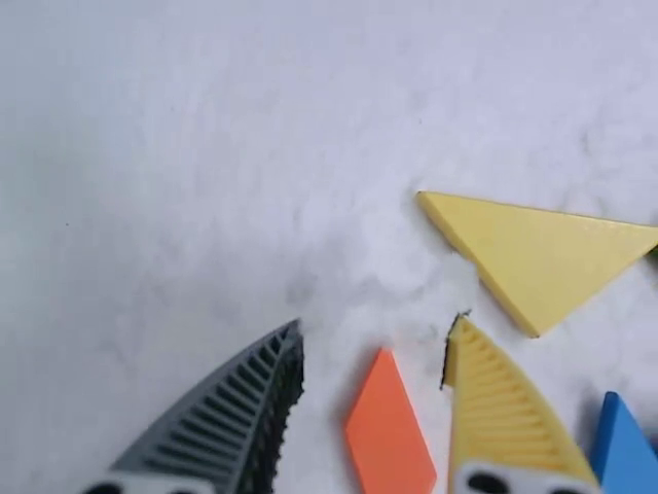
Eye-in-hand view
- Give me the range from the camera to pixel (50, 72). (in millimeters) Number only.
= 174
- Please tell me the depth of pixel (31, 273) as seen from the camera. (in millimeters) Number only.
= 160
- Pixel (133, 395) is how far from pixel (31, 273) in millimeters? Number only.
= 55
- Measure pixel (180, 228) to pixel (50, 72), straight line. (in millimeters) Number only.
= 78
